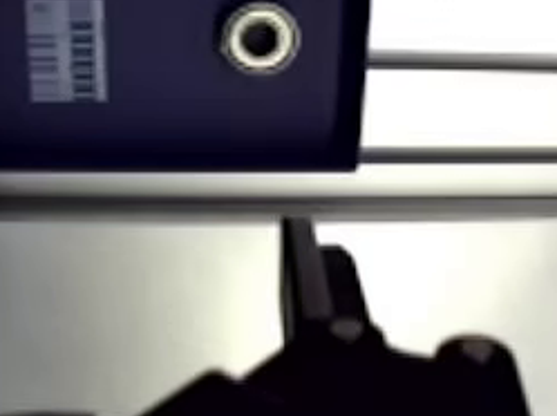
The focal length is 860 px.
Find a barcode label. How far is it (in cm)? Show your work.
Position in the image: (65, 19)
Endpoints: (27, 51), (103, 49)
Apparent size = sqrt((103 - 27)**2 + (51 - 49)**2) = 76 px
Real size ~ 3.6 cm
Distance from the camera = focal length * real size / apparent size = 860 * 3.6 / 76 = 40.7 cm
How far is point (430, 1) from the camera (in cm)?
38.9
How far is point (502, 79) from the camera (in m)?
0.405
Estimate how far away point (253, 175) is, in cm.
42.0
